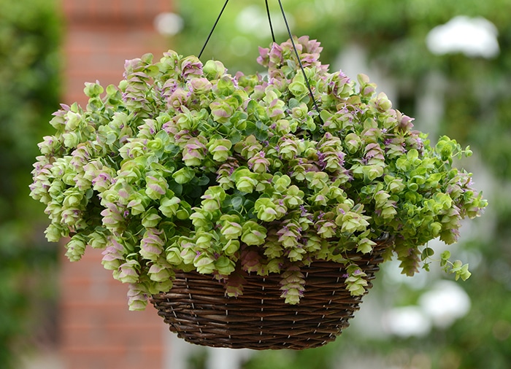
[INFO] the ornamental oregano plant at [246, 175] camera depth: 61.2 in.
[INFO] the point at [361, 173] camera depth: 64.9 in.
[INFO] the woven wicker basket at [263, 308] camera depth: 65.1 in.
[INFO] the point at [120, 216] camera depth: 62.7 in.
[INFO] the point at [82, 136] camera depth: 68.8 in.
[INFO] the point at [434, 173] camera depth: 65.1 in.
